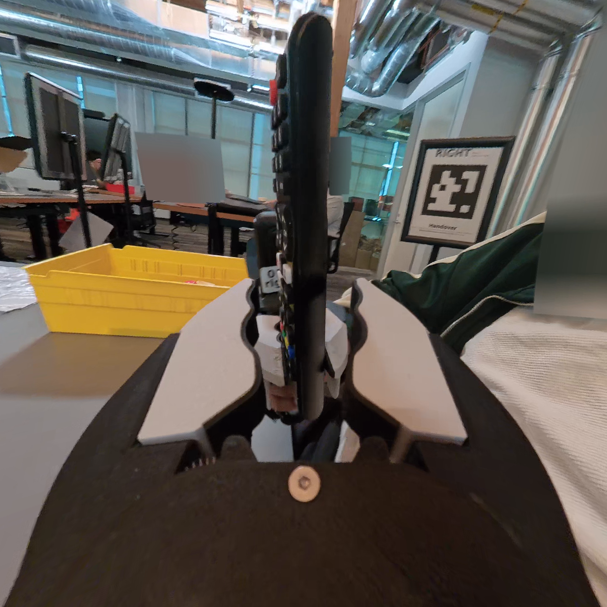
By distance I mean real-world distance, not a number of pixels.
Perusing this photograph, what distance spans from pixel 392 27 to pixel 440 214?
8.280ft

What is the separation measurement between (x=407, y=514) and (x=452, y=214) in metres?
0.950

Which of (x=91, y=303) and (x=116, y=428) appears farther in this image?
(x=91, y=303)

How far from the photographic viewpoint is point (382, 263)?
4.078 metres

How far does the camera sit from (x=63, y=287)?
0.385 meters

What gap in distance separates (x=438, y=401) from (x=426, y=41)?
177.08 inches

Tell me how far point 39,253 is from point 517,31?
457.9 centimetres

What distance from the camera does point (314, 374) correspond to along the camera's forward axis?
0.454ft

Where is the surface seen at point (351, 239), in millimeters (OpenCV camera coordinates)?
(825, -1081, 4474)

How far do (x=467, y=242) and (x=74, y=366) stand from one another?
0.970m

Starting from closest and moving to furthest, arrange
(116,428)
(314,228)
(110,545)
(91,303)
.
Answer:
1. (110,545)
2. (116,428)
3. (314,228)
4. (91,303)

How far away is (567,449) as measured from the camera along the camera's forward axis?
18.0 centimetres

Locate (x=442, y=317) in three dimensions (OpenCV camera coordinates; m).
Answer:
(0.217, 0.022, 0.407)

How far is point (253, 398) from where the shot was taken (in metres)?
0.072

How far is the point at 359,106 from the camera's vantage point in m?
4.558

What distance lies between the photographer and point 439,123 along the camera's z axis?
3040mm

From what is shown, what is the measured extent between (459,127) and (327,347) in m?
3.272

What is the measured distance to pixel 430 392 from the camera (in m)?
0.071

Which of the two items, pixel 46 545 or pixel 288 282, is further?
pixel 288 282

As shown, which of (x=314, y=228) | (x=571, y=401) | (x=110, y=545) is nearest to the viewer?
(x=110, y=545)

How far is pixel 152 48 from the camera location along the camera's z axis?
4.055 meters

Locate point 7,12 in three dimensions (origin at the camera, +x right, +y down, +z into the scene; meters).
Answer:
(-4.099, -4.055, 3.792)
